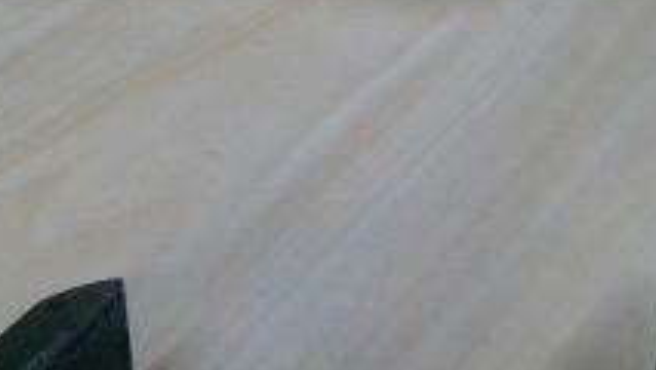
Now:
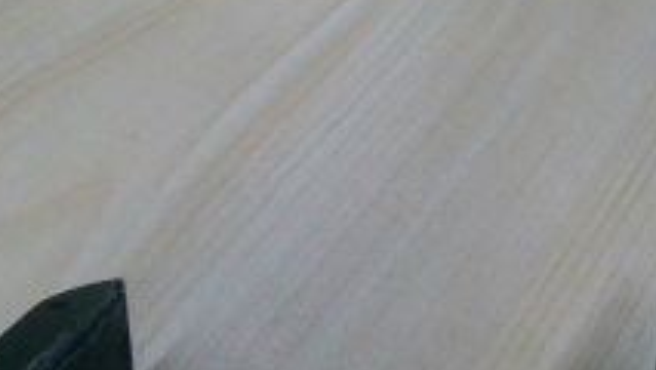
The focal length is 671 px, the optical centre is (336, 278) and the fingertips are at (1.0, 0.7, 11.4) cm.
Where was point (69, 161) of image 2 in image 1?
[146, 175]
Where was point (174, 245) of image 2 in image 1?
[246, 270]
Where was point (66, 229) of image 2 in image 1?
[139, 245]
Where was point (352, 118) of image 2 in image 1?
[436, 152]
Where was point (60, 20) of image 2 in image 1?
[145, 27]
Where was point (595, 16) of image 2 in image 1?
out of view
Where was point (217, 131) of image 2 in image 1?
[296, 154]
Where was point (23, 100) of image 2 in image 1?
[104, 108]
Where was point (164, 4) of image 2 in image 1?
[250, 19]
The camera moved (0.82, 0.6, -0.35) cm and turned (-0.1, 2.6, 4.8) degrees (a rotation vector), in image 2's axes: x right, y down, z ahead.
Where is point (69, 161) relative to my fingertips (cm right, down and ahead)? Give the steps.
In image 1: (146, 175)
Lens distortion: small
Corrected for the turn = (146, 175) rotated by (0.1, -2.6, -4.8) degrees = (104, 190)
Shift in x = 104 - 69 = 35 px
Pixels from centre = 104 - 336 = -232 px
Depth = (focal length × move right - pixels from centre × move ahead) / shift = (671 × 0.82 - (-232) × (-0.35)) / 35 = (550.22 - 81.2) / 35 = 469.02 / 35 = 13.4 cm
Right of the camera = (x - centre x) × depth / focal length = (69 - 336) × 13.4 / 671 = -5.3 cm
Down from the camera = (y - centre y) × depth / focal length = (161 - 278) × 13.4 / 671 = -2.3 cm
Offset = (right, down, depth) - fingertips = (-5.3, -2.3, 13.4) - (1.0, 0.7, 11.4) = (-6.3, -3.0, 2.0) cm
Between the fingers? no
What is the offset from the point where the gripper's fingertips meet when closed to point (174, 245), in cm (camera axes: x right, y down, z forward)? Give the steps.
In image 1: (246, 270)
Lens distortion: small
Corrected for the turn = (246, 270) rotated by (0.1, -2.6, -4.8) degrees = (214, 278)
Shift in x = 214 - 174 = 40 px
Pixels from centre = 214 - 336 = -122 px
Depth = (focal length × move right - pixels from centre × move ahead) / shift = (671 × 0.82 - (-122) × (-0.35)) / 40 = (550.22 - 42.7) / 40 = 507.52 / 40 = 12.7 cm
Right of the camera = (x - centre x) × depth / focal length = (174 - 336) × 12.7 / 671 = -3.1 cm
Down from the camera = (y - centre y) × depth / focal length = (245 - 278) × 12.7 / 671 = -0.6 cm
Offset = (right, down, depth) - fingertips = (-3.1, -0.6, 12.7) - (1.0, 0.7, 11.4) = (-4.1, -1.3, 1.3) cm
Between the fingers? no
